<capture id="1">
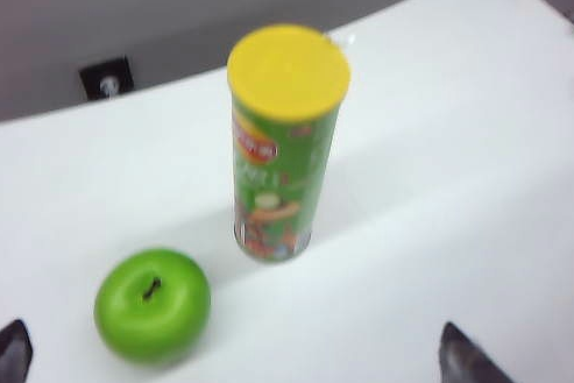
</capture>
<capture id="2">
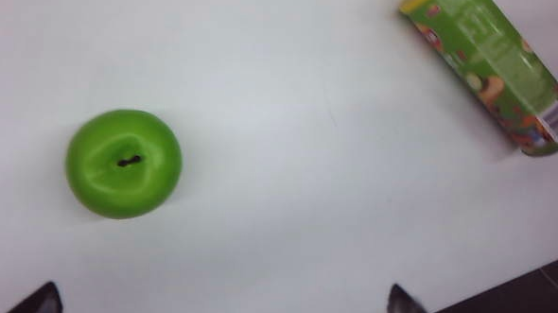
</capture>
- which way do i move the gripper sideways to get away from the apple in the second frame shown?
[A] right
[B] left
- A
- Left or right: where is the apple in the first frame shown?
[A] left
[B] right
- A
